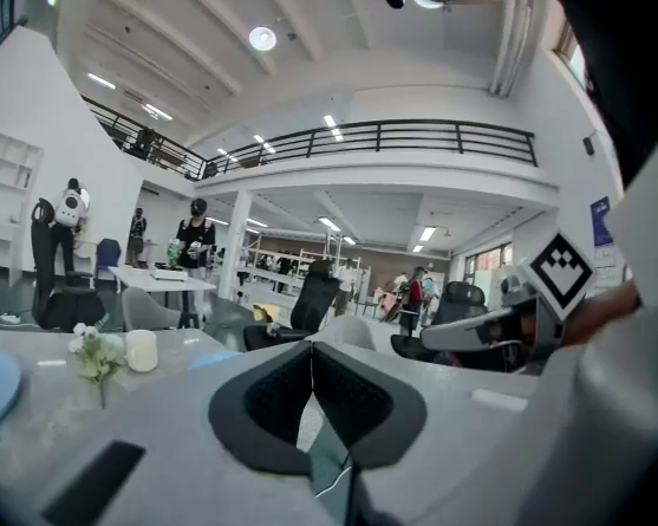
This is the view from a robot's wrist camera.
Depth-wise, the spot at column 338, row 131 or the spot at column 380, row 142: which comes first?
the spot at column 380, row 142
What's the as-the-crow-flies distance from the spot at column 380, row 142 to the spot at column 197, row 208 in meters?
roughly 2.9 m
I need the actual distance from the spot at column 321, row 157 to the spot at column 338, row 131, not the on-screen one. Use meters.
roughly 1.0 m
please estimate depth for the spot at column 432, row 182
Use meters.
roughly 2.1 m
Is the spot at column 197, row 208 more in the foreground than the spot at column 196, row 171?
yes
